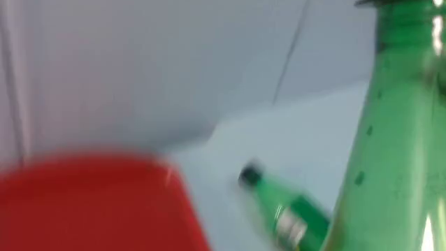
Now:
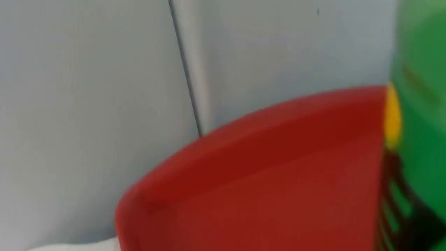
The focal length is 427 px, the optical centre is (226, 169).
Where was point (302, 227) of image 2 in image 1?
[53, 226]
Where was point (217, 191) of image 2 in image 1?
[17, 195]
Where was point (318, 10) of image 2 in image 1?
[110, 102]
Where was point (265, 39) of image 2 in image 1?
[71, 113]
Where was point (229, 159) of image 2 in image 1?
[31, 178]
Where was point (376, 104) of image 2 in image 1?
[130, 163]
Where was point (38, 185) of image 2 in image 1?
out of view
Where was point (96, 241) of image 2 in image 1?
out of view
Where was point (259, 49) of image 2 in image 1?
[67, 117]
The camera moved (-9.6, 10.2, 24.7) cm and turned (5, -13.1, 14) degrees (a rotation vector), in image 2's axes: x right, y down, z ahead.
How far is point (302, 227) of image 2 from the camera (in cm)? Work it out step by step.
Same point in image 1: (53, 226)
Lens distortion: small
With the camera's turn undone = (53, 226) rotated by (-5, 13.1, -14) degrees = (178, 287)
Disparity in x = 178 - 302 = -124 px
Pixels from centre = 178 - 226 = -48 px
Depth = (focal length * move right - pixels from centre * move ahead) / disparity = (427 * (-9.6) - (-48) * 24.7) / (-124) = (-4099.2 - (-1185.6)) / (-124) = -2913.6 / (-124) = 23.5 cm
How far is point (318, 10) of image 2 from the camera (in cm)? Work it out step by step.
Same point in image 1: (110, 102)
Lens distortion: small
With the camera's turn undone = (110, 102) rotated by (-5, 13.1, -14) degrees = (202, 158)
Disparity in y = 158 - 10 = 148 px
Pixels from centre = 158 - 169 = -11 px
Depth = (focal length * move down - pixels from centre * move ahead) / disparity = (427 * 10.2 - (-11) * 24.7) / 148 = (4355.4 - (-271.7)) / 148 = 4627.1 / 148 = 31.3 cm
